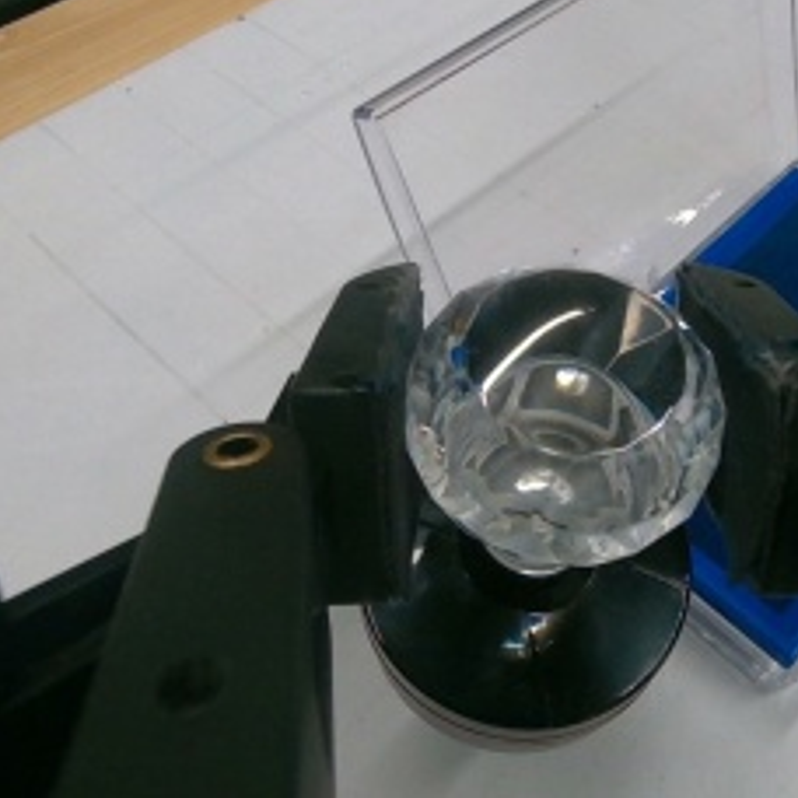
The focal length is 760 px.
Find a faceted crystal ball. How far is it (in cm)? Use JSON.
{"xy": [523, 477], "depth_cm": 8.3}
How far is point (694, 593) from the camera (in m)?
0.17
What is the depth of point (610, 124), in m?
0.24
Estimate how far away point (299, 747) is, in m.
0.05
